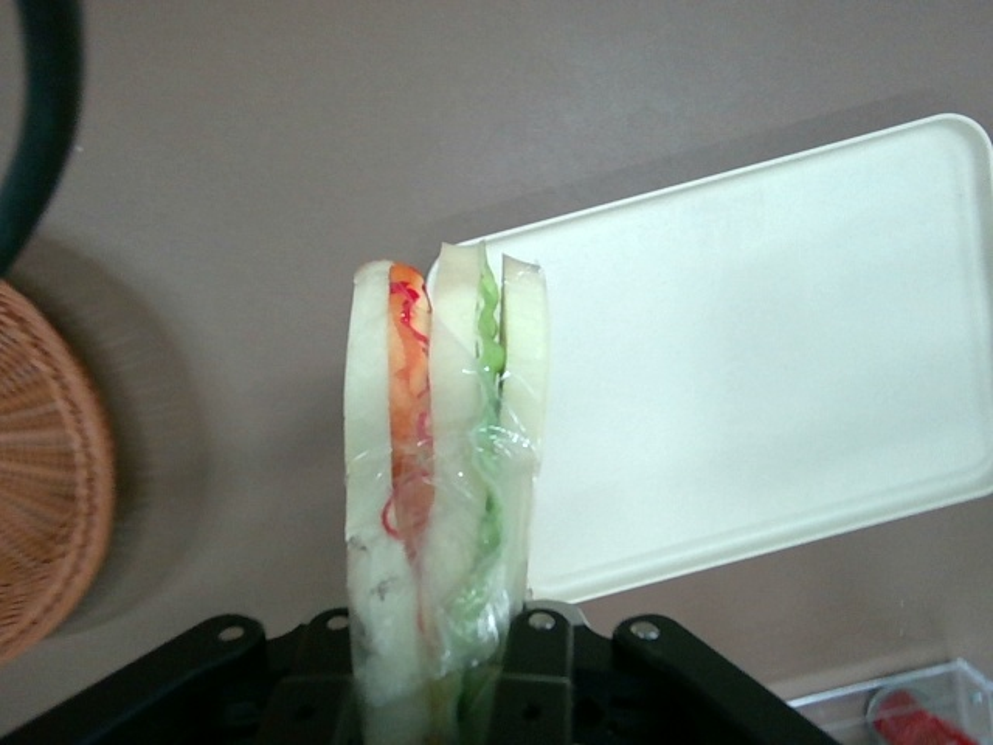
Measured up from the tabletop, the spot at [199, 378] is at 0.0 inches.
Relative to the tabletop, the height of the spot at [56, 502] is 0.6 inches.
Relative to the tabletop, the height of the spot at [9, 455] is 0.6 inches.
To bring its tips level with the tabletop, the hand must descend 10.0 inches.
